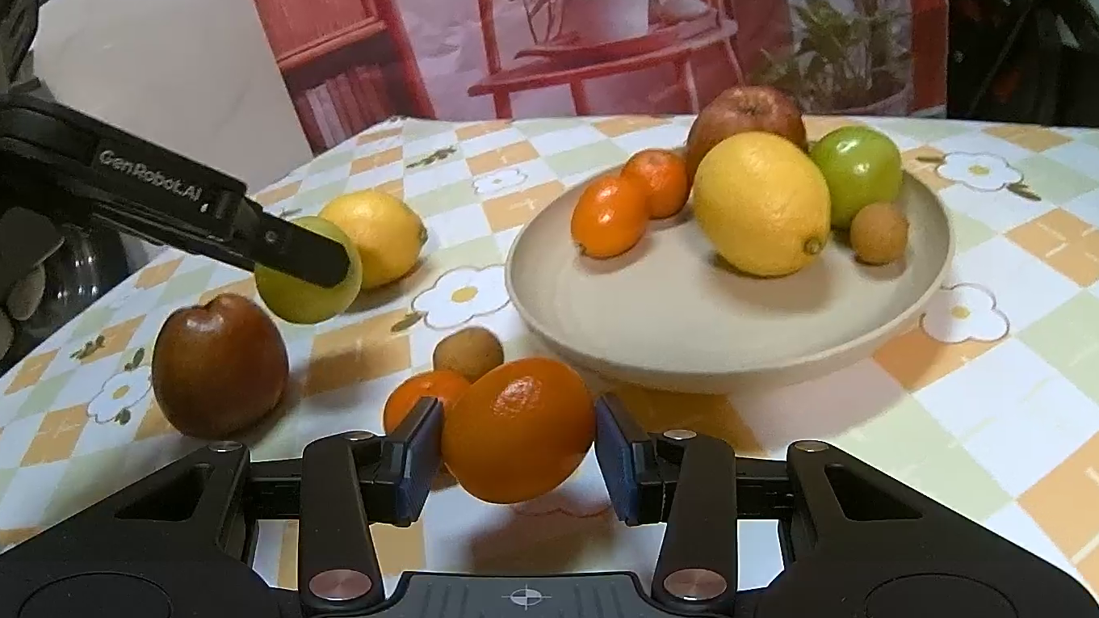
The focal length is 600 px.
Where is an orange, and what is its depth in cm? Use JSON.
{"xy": [519, 430], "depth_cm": 12.6}
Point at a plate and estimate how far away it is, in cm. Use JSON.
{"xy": [709, 341], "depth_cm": 21.7}
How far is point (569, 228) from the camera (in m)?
0.291
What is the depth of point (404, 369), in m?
0.264
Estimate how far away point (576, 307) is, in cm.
26.2
